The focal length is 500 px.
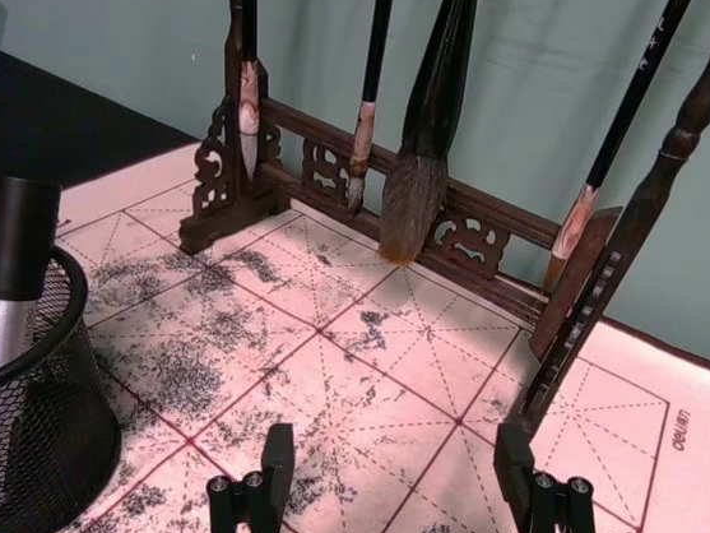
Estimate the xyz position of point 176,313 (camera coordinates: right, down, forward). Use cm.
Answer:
(-10.9, 2.9, 30.9)

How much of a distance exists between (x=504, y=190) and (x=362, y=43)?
0.15 m

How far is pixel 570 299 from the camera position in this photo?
0.783 ft

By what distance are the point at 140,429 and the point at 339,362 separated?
10.9 centimetres

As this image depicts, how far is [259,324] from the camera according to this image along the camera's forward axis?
30.9 centimetres

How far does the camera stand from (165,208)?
0.39 meters

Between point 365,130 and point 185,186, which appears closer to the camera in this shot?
point 365,130

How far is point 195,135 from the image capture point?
502mm

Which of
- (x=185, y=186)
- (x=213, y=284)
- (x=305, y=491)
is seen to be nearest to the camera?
(x=305, y=491)

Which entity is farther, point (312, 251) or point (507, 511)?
point (312, 251)

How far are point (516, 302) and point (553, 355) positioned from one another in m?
0.04

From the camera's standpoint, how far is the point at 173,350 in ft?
0.94

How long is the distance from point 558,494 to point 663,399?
0.21 meters

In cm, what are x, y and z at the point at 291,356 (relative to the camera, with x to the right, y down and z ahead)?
(-3.7, 5.2, 29.2)

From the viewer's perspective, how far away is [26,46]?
591mm

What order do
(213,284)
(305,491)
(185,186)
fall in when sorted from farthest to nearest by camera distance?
(185,186) → (213,284) → (305,491)

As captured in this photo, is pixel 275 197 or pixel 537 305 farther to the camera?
pixel 275 197

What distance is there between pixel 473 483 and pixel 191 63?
0.43 m

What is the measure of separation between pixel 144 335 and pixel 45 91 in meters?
0.39

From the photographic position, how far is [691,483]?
252mm

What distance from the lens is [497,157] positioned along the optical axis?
357mm

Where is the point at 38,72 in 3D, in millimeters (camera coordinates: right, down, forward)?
(-352, -217, 573)

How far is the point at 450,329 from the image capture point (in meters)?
0.33
